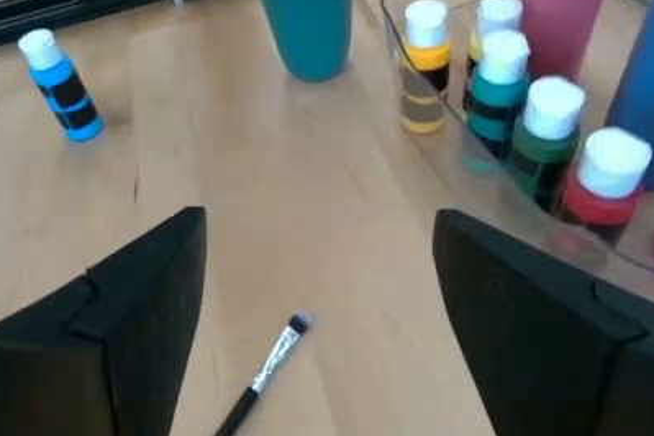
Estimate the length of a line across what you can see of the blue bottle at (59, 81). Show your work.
Real span ~ 10.3 cm
Opposite edges: (29, 33), (93, 137)
Apparent span = sqrt((93 - 29)**2 + (137 - 33)**2) = 122 px
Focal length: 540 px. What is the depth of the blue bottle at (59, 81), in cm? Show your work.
Depth = focal length * real span / apparent span = 540 * 10.3 / 122 = 45.6 cm
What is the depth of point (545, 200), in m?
0.32
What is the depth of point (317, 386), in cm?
29.7
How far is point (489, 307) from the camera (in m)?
0.08
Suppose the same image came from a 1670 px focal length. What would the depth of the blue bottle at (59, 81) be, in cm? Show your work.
Depth = focal length * real span / apparent span = 1670 * 10.3 / 122 = 141.0 cm
